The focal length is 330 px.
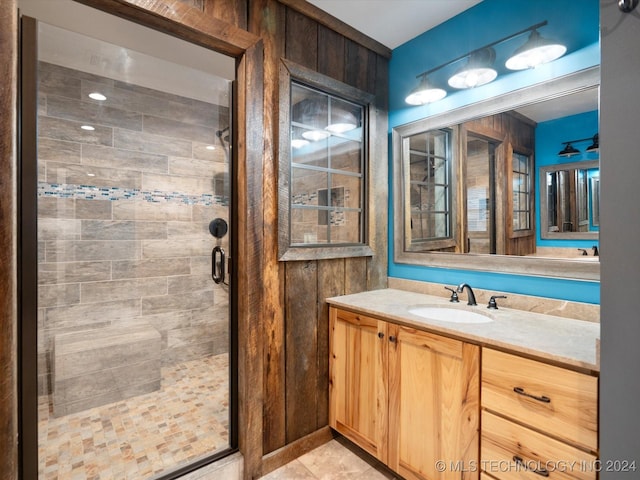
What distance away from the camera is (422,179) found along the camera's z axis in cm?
220

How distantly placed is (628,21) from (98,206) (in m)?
2.72

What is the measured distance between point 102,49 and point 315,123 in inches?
51.9

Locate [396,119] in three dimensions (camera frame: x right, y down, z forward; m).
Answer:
(0.54, -0.86, 2.34)

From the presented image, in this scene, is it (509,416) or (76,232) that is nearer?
(509,416)

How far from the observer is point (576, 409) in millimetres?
1087

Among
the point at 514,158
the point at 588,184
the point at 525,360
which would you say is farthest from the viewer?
the point at 514,158

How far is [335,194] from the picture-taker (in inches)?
84.8

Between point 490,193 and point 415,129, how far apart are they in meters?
0.66

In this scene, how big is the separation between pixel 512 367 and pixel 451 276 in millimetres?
860

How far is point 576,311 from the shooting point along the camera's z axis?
1541 millimetres

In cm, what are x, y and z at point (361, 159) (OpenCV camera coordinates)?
(29, -56, 228)

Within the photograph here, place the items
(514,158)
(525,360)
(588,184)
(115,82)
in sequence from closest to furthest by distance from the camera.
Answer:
(525,360) → (588,184) → (514,158) → (115,82)

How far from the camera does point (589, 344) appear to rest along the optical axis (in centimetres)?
121

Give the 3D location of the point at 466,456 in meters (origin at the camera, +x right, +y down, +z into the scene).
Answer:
(0.61, 0.90, 1.38)

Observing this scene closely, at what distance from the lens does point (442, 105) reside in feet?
6.81

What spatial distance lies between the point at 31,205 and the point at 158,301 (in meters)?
1.30

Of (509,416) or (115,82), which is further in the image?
(115,82)

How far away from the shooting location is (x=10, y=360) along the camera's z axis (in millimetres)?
1167

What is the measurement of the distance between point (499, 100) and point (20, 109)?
2.19 m

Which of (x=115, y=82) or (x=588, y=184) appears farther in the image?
(x=115, y=82)

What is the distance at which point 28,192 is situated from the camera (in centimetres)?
126

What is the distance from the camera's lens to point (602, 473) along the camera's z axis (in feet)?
2.97
